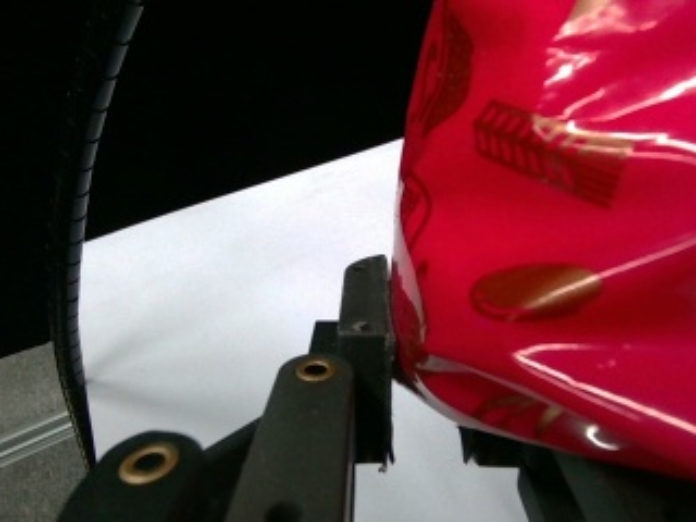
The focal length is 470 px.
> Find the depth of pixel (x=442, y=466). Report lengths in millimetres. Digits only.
188
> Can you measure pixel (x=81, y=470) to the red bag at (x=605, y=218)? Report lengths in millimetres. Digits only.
1177
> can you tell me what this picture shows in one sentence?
a black robot gripper is up against a shiny red package with gold markings, with a white sheet, a dark area and a bit of grey surface behind it.
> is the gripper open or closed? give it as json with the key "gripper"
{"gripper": "open"}
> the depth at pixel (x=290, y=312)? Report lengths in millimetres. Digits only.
277
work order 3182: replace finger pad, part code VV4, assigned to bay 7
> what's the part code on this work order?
it's VV4
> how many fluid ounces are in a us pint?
16 fluid ounces
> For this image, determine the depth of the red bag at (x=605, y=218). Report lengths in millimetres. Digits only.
48
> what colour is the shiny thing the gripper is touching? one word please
red
